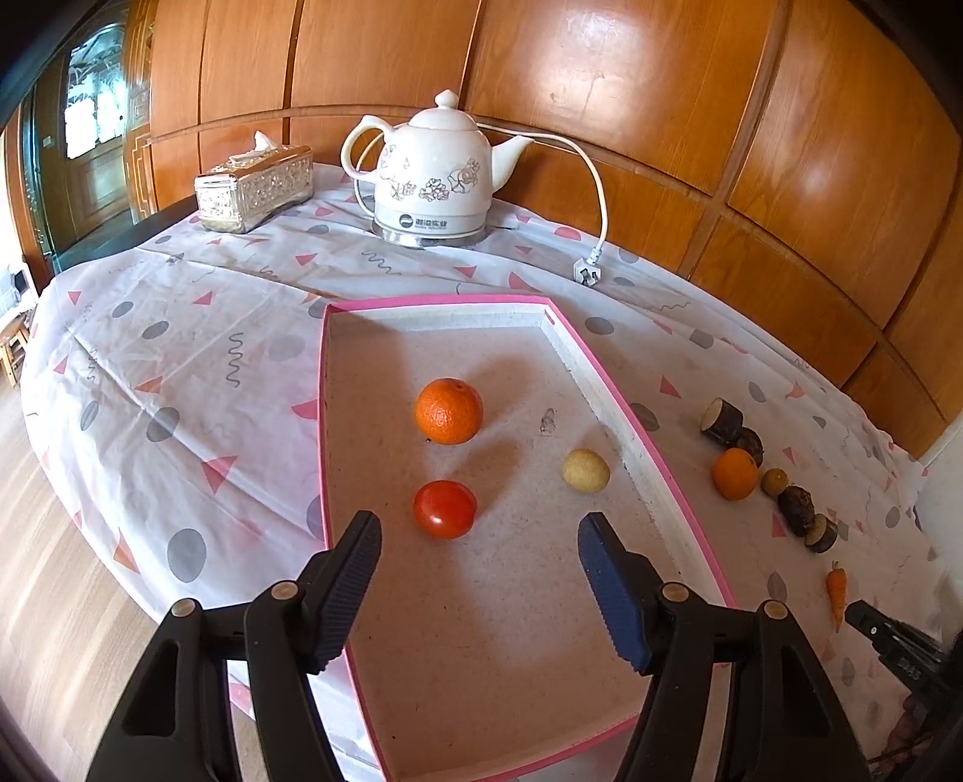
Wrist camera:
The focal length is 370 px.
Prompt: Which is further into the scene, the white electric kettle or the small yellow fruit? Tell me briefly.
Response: The white electric kettle is more distant.

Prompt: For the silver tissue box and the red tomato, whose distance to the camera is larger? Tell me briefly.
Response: Farther: the silver tissue box

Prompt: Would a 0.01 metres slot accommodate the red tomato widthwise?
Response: no

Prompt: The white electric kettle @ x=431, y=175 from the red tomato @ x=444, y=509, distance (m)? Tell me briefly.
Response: Somewhere around 0.348 metres.

